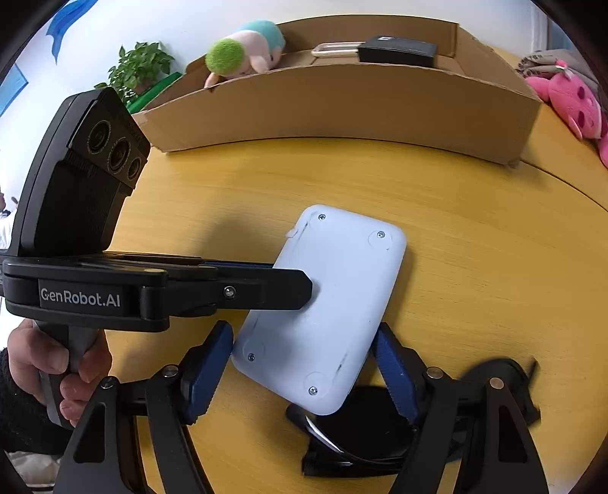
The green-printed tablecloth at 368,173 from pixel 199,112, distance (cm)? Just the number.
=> Not found.
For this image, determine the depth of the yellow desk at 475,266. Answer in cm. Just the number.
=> 11.6
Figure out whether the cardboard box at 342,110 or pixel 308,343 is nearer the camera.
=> pixel 308,343
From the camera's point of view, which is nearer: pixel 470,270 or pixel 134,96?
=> pixel 470,270
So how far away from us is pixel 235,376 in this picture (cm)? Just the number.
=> 12.9
